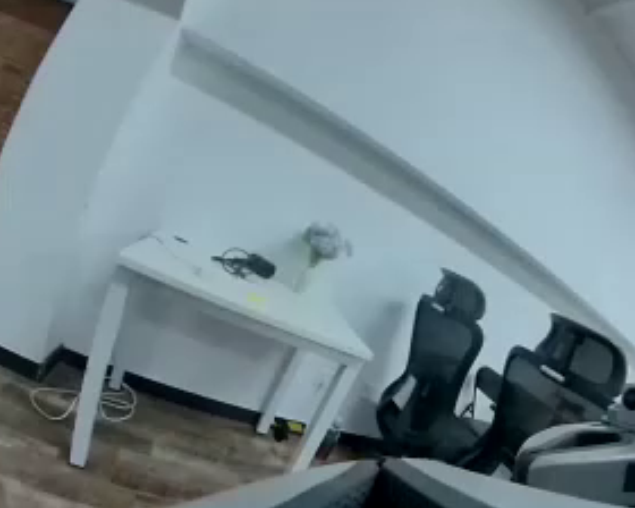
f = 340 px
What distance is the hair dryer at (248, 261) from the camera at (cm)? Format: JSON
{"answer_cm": 148.0}
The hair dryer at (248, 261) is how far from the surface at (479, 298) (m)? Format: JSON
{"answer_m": 0.996}
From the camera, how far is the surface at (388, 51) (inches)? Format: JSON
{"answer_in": 56.2}
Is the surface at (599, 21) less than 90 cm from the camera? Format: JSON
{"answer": false}
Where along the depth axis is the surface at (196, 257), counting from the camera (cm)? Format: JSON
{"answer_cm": 127.9}
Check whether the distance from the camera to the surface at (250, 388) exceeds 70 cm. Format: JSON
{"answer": true}
